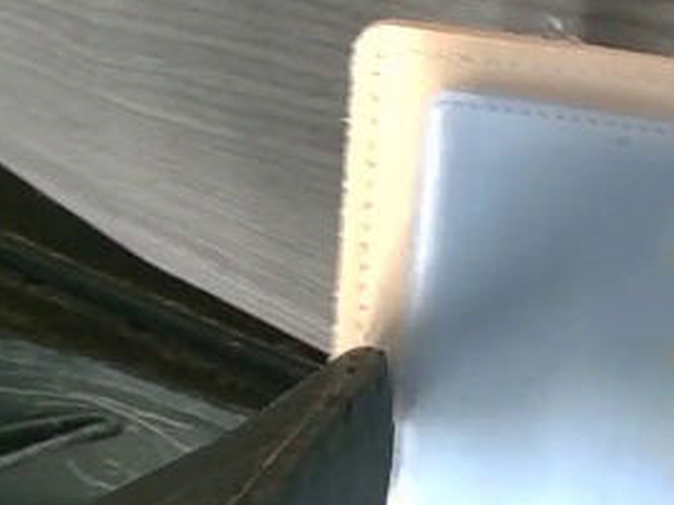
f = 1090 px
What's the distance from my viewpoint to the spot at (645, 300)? 13.3 cm
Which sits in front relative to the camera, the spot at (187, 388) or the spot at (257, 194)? The spot at (187, 388)
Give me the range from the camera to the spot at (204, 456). 10.8 cm
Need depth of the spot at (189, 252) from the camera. 29.0 cm
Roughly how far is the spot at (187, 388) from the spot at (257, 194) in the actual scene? 10.7 cm
